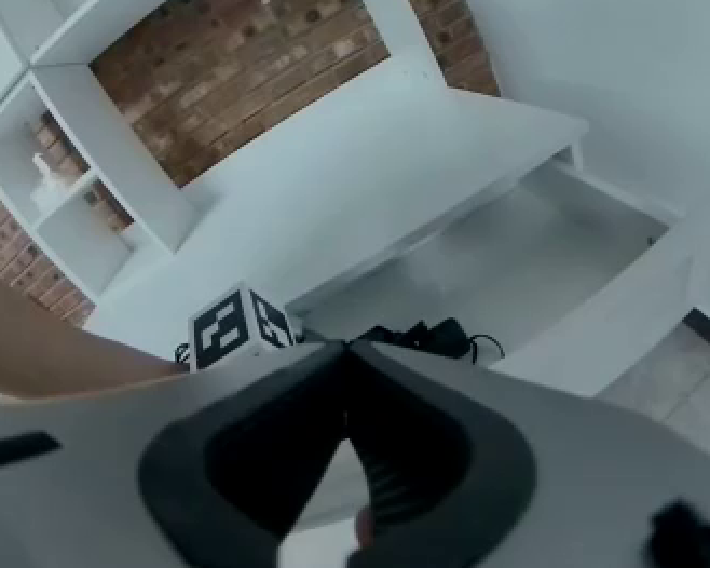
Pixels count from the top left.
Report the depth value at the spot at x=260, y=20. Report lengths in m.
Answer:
0.642
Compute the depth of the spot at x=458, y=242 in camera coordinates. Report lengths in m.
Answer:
0.471
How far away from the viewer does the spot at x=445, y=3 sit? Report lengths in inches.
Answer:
27.4
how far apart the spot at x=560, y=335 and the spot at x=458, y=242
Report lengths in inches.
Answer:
10.8
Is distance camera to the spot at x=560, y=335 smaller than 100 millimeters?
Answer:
nope
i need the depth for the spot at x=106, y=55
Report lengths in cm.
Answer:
60.4
